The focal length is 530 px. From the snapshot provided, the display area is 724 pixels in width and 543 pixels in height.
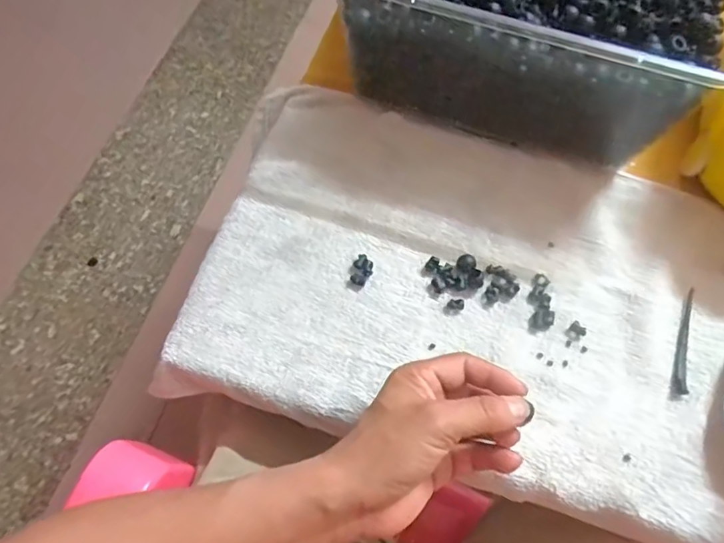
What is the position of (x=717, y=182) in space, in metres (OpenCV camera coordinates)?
(0.305, -0.076, 0.457)

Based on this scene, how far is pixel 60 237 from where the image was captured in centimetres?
101.2

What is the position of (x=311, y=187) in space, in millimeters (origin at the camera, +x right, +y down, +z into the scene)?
(-45, -74, 469)

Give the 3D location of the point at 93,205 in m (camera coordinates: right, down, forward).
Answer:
(-0.531, -0.130, 1.053)

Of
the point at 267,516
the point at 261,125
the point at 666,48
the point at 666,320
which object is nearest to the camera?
the point at 267,516

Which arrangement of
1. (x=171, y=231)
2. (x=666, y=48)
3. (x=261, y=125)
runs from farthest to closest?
(x=171, y=231), (x=261, y=125), (x=666, y=48)

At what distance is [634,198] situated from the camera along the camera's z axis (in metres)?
0.47

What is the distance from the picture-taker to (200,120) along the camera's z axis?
1131 millimetres

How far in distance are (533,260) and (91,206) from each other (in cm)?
91.6

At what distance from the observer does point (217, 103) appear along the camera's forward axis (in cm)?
117.7

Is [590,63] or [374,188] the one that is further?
[374,188]

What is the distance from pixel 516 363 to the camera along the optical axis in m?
0.41

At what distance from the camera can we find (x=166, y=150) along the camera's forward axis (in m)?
1.11

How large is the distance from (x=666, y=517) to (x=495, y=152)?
323 millimetres

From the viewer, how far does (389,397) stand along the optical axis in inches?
12.98

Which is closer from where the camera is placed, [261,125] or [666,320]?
[666,320]

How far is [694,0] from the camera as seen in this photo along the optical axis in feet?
1.32

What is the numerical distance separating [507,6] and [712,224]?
0.26m

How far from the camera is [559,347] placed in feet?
1.36

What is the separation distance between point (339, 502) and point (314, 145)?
31.3 centimetres

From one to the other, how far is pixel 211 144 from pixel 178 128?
0.08 m

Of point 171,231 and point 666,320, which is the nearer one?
point 666,320

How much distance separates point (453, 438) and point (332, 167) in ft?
0.88
